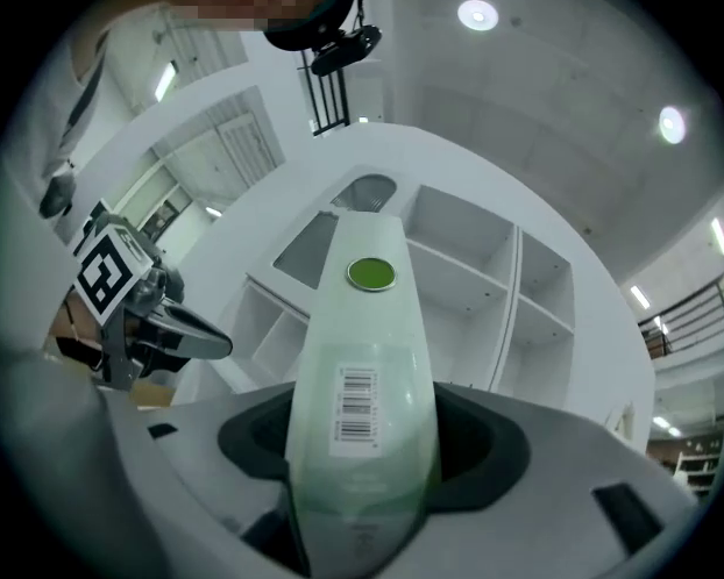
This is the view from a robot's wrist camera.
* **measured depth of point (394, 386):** 73 mm
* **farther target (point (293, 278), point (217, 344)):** Point (293, 278)
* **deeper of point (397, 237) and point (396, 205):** Point (396, 205)
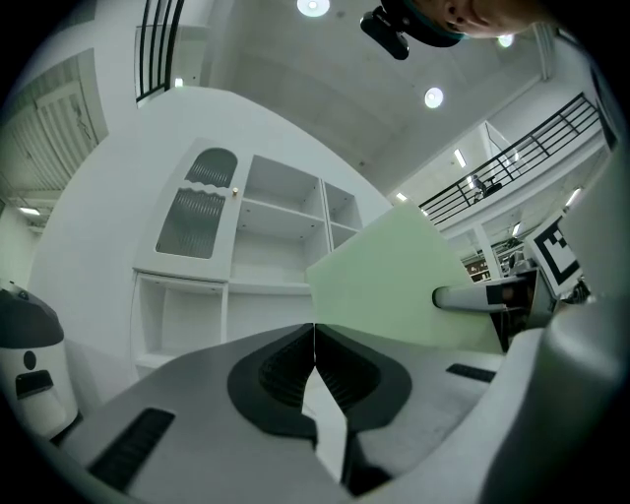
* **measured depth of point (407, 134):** 3787 mm
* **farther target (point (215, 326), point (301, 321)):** Point (301, 321)
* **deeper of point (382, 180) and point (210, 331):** Point (382, 180)
